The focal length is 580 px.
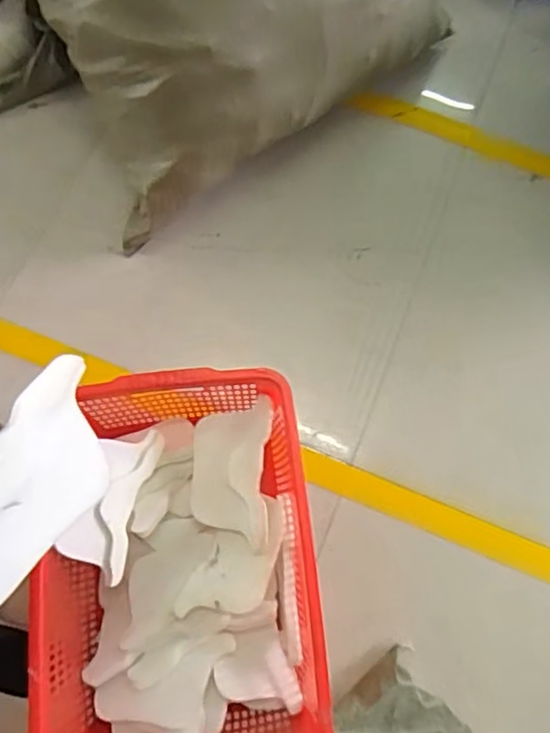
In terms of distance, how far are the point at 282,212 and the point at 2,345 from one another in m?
0.644

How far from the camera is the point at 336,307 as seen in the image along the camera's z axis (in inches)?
49.27

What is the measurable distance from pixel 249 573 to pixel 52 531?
467 mm

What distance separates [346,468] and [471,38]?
109.1 centimetres

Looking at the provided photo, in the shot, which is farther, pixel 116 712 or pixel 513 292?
pixel 513 292

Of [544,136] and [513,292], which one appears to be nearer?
[513,292]

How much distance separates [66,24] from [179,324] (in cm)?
59.5

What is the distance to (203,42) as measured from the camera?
904 mm

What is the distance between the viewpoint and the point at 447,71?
55.27 inches

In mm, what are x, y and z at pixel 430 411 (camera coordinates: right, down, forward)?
(328, 92, 1240)

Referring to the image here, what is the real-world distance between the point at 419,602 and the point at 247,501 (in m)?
0.383

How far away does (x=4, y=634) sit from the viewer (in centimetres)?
102.8

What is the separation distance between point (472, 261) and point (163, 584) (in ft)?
2.903

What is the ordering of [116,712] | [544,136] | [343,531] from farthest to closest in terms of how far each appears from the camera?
1. [544,136]
2. [343,531]
3. [116,712]

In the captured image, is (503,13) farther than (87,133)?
Yes

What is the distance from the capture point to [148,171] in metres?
1.076

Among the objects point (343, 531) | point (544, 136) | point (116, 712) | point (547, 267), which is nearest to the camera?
point (116, 712)

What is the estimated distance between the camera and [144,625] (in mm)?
985

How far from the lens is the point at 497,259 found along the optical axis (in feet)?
4.111

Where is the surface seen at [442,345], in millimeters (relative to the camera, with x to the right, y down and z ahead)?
(351, -45, 1221)

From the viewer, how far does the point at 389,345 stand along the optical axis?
1.233 m

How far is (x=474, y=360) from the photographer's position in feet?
3.970

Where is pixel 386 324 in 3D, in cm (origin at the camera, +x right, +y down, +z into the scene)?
(23.7, -9.1, 123.8)
